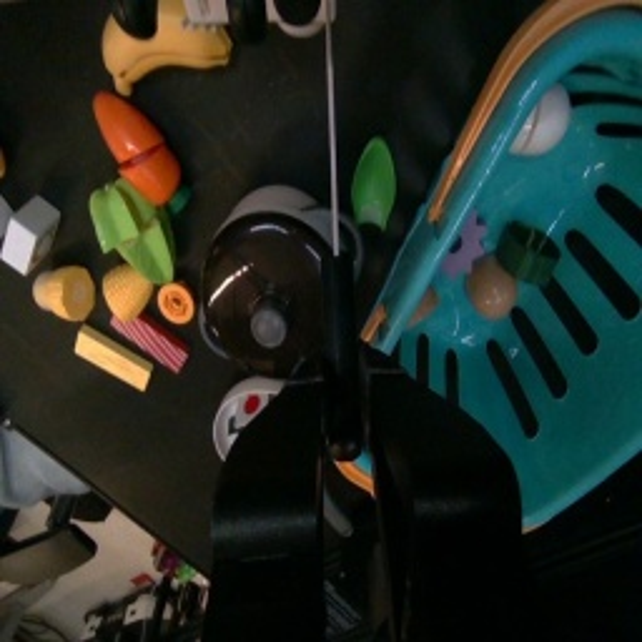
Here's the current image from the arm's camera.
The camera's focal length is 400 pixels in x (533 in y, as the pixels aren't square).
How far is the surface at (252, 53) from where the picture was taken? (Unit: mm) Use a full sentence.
From the look of it, the surface at (252, 53) is 283mm from the camera.
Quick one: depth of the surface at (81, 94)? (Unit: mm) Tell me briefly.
Measured from the camera, the surface at (81, 94) is 302mm away.
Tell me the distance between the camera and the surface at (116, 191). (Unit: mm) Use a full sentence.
The distance from the camera to the surface at (116, 191) is 296mm.
